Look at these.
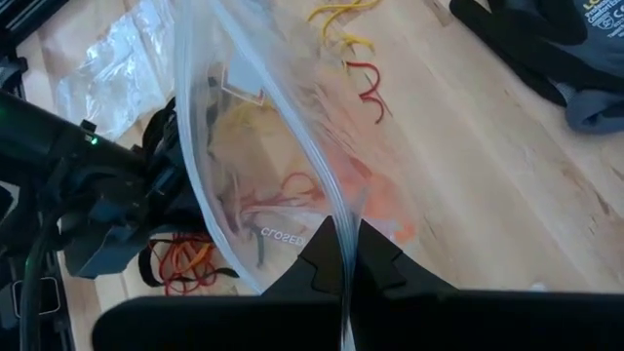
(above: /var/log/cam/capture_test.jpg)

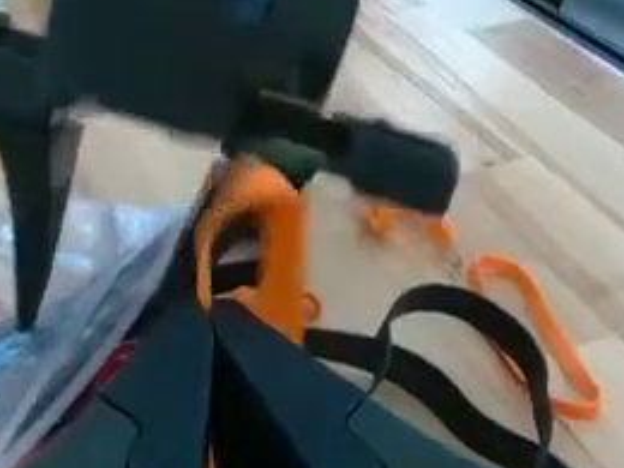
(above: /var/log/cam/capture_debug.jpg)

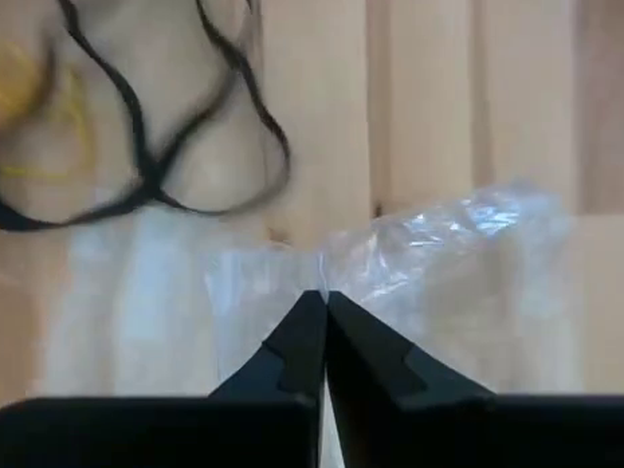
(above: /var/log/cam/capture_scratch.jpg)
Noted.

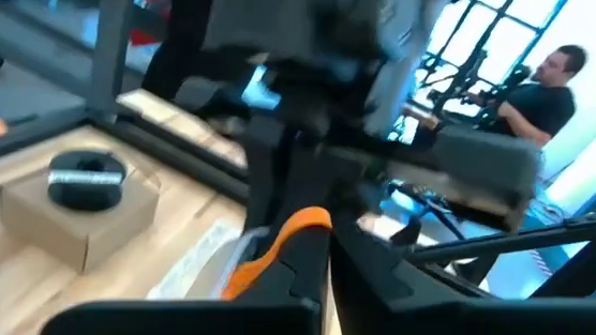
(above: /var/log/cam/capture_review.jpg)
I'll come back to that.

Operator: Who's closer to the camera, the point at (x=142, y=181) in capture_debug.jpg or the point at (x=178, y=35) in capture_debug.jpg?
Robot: point at (x=178, y=35) in capture_debug.jpg
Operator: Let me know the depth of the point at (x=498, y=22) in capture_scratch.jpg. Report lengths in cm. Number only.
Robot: 19.0
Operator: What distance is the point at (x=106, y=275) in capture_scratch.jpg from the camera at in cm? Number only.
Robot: 18.0
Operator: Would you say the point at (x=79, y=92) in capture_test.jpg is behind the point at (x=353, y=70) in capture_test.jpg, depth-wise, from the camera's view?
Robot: Yes.
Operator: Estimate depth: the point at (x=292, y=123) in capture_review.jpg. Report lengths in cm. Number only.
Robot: 15.9
